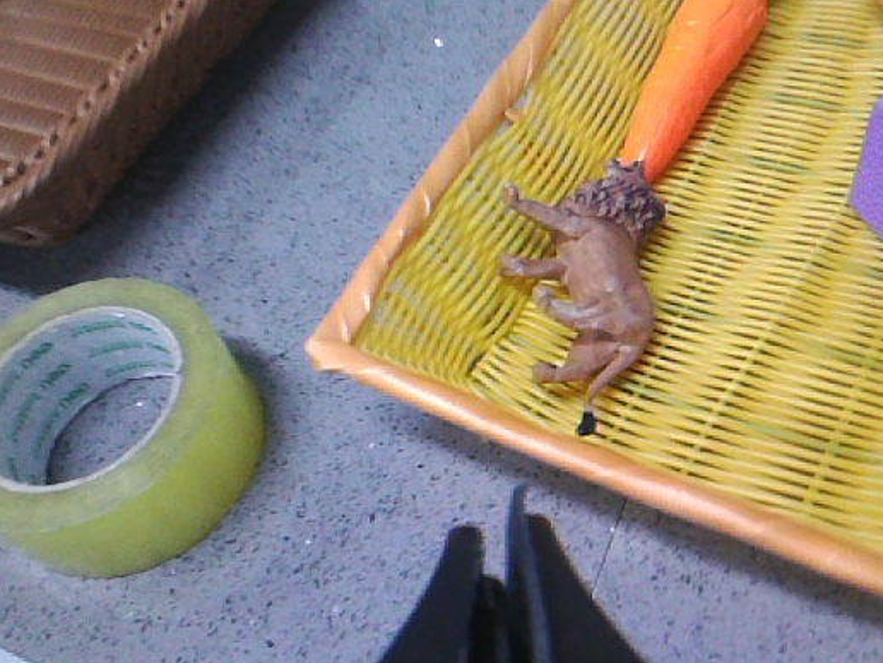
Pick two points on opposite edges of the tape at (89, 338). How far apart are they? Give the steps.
Real size ≈ 11.9 cm
Edge pixels: (12, 317), (179, 552)
Apparent size = √((179 − 12)² + (552 − 317)²) = 288 px
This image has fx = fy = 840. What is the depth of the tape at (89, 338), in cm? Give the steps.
Depth = focal length × real size / apparent size = 840 × 11.9 / 288 = 34.7 cm
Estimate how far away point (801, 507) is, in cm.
30.3
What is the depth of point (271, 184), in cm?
44.2
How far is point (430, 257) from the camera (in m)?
0.33
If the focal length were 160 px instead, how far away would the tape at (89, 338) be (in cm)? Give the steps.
Depth = focal length × real size / apparent size = 160 × 11.9 / 288 = 6.6 cm
